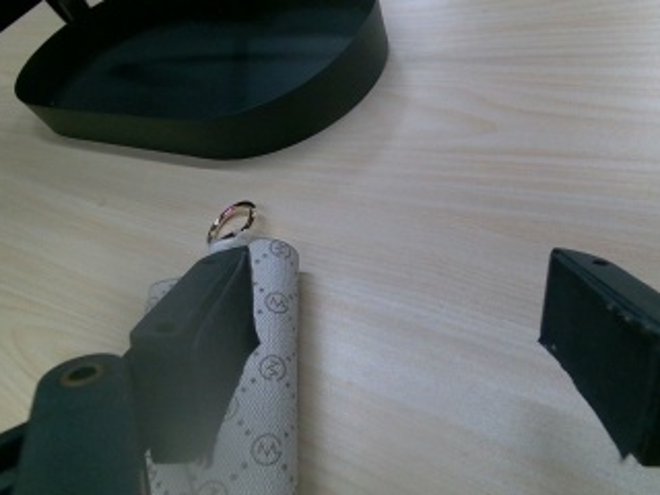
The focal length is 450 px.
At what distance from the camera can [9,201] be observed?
306 millimetres

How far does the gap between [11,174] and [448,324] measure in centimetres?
32.5

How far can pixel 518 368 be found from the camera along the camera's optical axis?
0.459ft

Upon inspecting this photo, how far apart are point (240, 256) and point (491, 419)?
0.09 metres

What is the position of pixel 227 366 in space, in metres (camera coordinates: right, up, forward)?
(-0.019, -0.022, 0.084)

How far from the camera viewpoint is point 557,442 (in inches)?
4.91

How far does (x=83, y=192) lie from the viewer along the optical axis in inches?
11.13

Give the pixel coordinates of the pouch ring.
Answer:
[232, 219]

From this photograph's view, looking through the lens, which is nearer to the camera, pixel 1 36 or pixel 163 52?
pixel 163 52

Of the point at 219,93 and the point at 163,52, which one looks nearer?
the point at 219,93

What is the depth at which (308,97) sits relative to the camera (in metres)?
0.23

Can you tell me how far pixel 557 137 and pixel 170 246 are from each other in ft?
0.62

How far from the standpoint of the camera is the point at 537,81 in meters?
0.21

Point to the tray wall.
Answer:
(201, 118)

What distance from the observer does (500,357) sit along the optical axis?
0.14 m

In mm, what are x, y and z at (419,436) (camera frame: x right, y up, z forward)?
(28, -59, 139)

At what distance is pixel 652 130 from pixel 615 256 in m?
0.06

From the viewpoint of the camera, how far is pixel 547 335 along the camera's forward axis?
0.315ft

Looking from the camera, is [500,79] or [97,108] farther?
[97,108]
